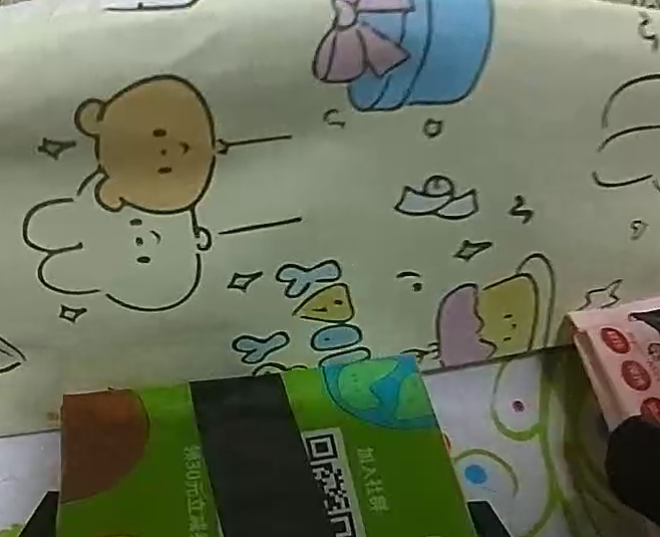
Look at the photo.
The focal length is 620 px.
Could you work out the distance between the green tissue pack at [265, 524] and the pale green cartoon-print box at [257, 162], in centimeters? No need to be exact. 6 cm
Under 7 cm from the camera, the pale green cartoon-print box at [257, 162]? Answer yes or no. no
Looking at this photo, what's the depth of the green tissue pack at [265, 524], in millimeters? 93 mm
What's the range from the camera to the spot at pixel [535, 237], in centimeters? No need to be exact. 12 cm
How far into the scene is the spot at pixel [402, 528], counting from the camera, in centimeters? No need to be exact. 9 cm
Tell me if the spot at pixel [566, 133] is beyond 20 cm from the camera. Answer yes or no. no
